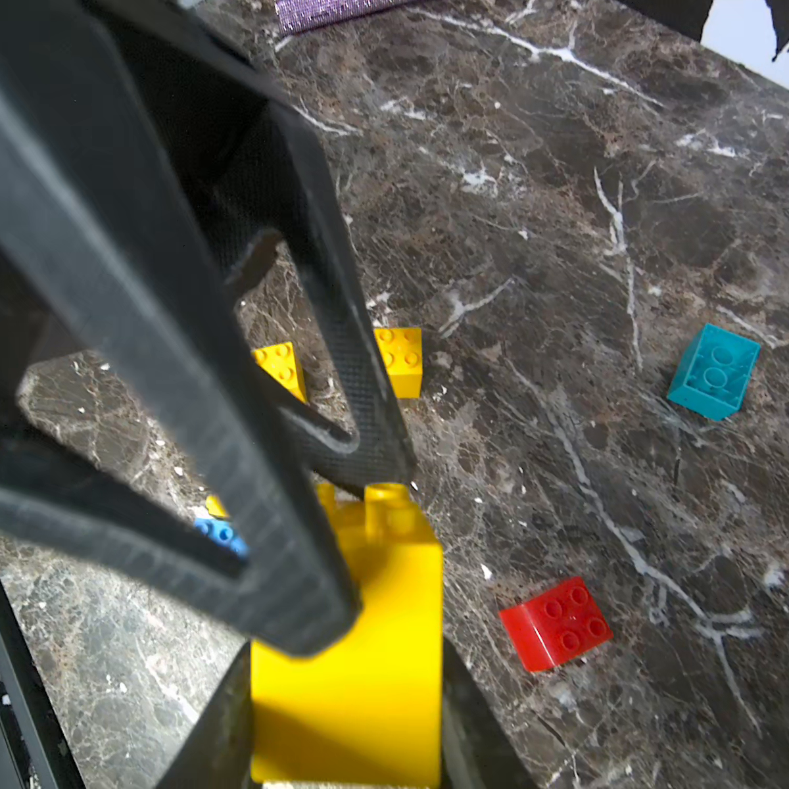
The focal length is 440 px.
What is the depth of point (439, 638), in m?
0.073
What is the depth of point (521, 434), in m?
0.299
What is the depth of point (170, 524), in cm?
6.7
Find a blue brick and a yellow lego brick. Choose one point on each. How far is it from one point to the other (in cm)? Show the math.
Blue brick: pixel (715, 368), depth: about 27.7 cm
Yellow lego brick: pixel (346, 708), depth: about 7.4 cm
Gap across the image: about 24.5 cm
Depth gap = 27.7 - 7.4 = 20.3 cm
Straight-line distance = sqrt(gap across the image^2 + depth gap^2) = sqrt(24.5^2 + 20.3^2) = 31.8 cm
